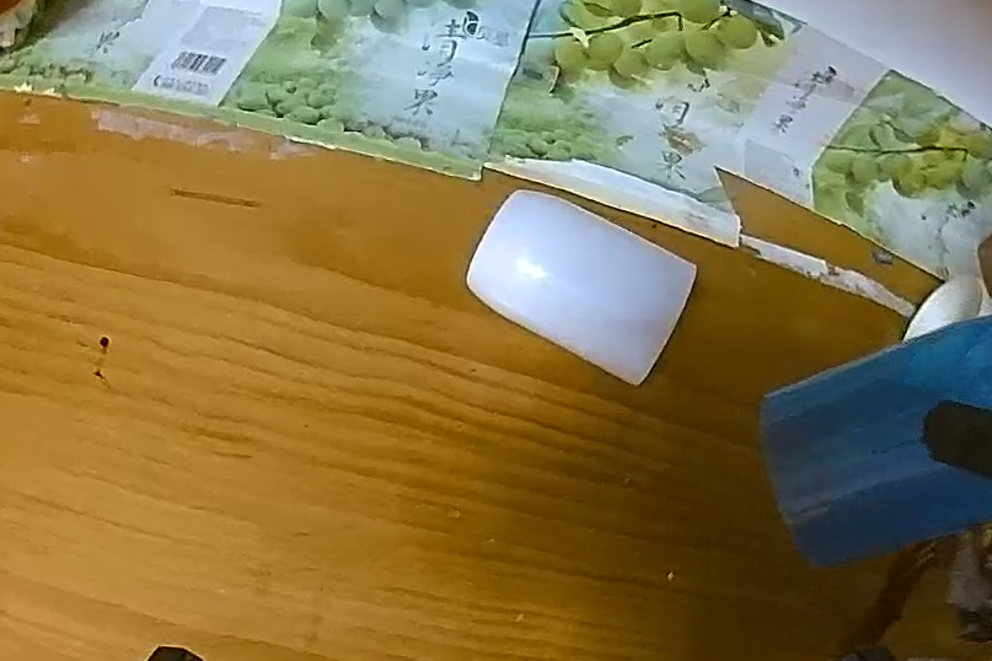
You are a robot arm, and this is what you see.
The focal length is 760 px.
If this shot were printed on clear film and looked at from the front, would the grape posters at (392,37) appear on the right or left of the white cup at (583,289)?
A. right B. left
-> B. left
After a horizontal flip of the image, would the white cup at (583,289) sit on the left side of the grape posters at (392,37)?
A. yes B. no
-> A. yes
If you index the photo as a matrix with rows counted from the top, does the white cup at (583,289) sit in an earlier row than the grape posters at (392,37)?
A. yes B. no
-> B. no
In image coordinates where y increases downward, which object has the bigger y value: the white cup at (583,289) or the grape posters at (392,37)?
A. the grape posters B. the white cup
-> B. the white cup
